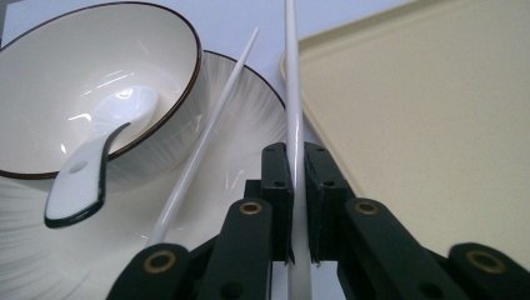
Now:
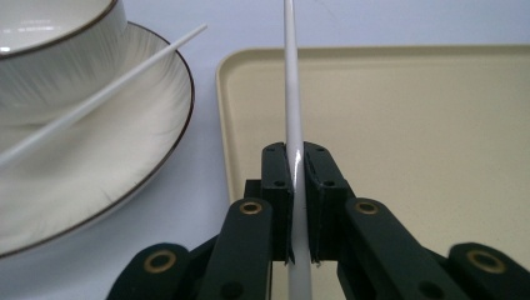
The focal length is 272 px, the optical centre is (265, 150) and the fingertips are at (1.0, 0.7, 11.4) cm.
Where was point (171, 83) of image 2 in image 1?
[250, 98]
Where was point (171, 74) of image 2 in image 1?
[248, 90]
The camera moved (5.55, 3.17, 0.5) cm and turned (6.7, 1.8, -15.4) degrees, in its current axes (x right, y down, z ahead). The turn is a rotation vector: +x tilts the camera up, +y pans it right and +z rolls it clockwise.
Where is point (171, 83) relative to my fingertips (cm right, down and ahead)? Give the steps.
Match in image 1: (250, 98)
Lens distortion: small
Without the rotation = (250, 98) rotated by (-6.7, -1.8, 15.4) degrees = (252, 127)
Parallax in x = 252 - 171 = 81 px
Pixels from centre = 252 - 265 = -13 px
Depth = (focal length * move right - pixels from centre * move ahead) / parallax = (272 * 5.55 - (-13) * 0.5) / 81 = (1509.6 - (-6.5)) / 81 = 1516.1 / 81 = 18.7 cm
Right of the camera = (x - centre x) * depth / focal length = (171 - 265) * 18.7 / 272 = -6.5 cm
Down from the camera = (y - centre y) * depth / focal length = (83 - 150) * 18.7 / 272 = -4.6 cm
Offset = (right, down, depth) - fingertips = (-6.5, -4.6, 18.7) - (1.0, 0.7, 11.4) = (-7.5, -5.3, 7.3) cm
Would closing now pinch that exact spot? no
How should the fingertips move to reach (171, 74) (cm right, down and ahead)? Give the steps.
Match in image 1: (248, 90)
Lens distortion: small
Without the rotation = (248, 90) rotated by (-6.7, -1.8, 15.4) degrees = (252, 119)
Parallax in x = 252 - 171 = 81 px
Pixels from centre = 252 - 265 = -13 px
Depth = (focal length * move right - pixels from centre * move ahead) / parallax = (272 * 5.55 - (-13) * 0.5) / 81 = (1509.6 - (-6.5)) / 81 = 1516.1 / 81 = 18.7 cm
Right of the camera = (x - centre x) * depth / focal length = (171 - 265) * 18.7 / 272 = -6.5 cm
Down from the camera = (y - centre y) * depth / focal length = (74 - 150) * 18.7 / 272 = -5.2 cm
Offset = (right, down, depth) - fingertips = (-6.5, -5.2, 18.7) - (1.0, 0.7, 11.4) = (-7.5, -5.9, 7.3) cm
Would closing now pinch that exact spot? no
